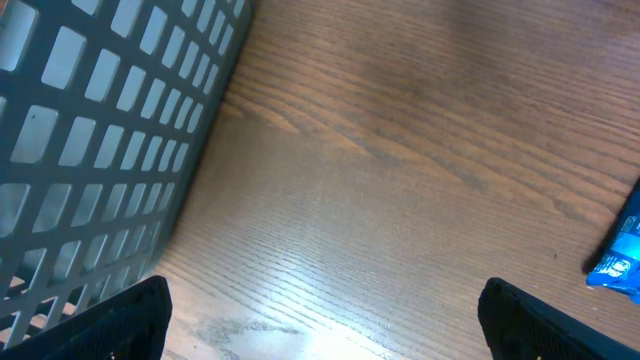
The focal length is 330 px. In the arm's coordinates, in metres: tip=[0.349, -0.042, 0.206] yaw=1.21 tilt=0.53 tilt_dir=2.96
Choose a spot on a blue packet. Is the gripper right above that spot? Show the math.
Blue packet: at (614, 275)
Spot straight below the gripper: (344, 230)
Gap right in the image ≈ 0.224 m
Gap up in the image ≈ -0.031 m
Image right, in the arm's axes = (cos(yaw), sin(yaw)) = (cos(1.21), sin(1.21)) = (0.353, 0.936)
Image up, in the arm's axes = (-sin(yaw), cos(yaw)) = (-0.936, 0.353)
Move = gap right * image right + gap up * image up = 0.224 * (0.353, 0.936) + (-0.031) * (-0.936, 0.353) = (0.108, 0.199) m
New position = tip + move = (0.349, -0.042) + (0.108, 0.199) = (0.457, 0.157) m
Length of the move = sqrt(0.108^2 + 0.199^2) = 0.226 m
Lined up (within 0.02 m)? 0.226 >= 0.02, so no
